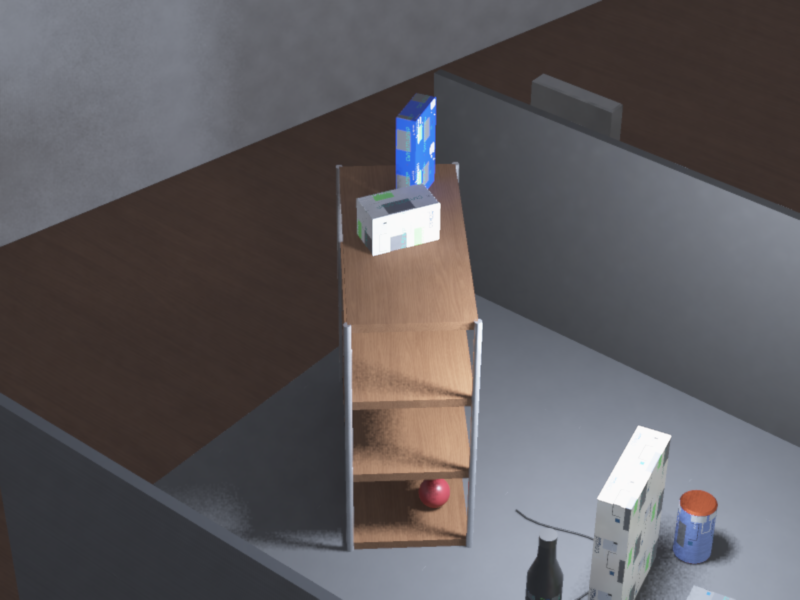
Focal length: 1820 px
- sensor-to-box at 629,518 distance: 2.90 m
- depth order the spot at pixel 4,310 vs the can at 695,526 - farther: The spot at pixel 4,310
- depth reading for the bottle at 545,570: 2.94 m
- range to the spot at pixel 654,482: 3.01 m
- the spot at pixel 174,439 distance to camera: 4.81 m
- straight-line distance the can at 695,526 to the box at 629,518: 0.27 m
